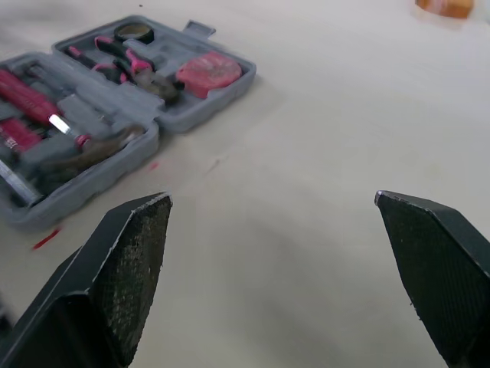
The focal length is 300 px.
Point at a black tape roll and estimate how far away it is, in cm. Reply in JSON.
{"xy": [142, 32], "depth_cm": 34.0}
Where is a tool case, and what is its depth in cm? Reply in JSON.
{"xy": [101, 106], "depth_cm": 25.9}
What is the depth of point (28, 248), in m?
0.184
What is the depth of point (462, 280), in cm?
6.2
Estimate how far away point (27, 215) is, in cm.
18.3
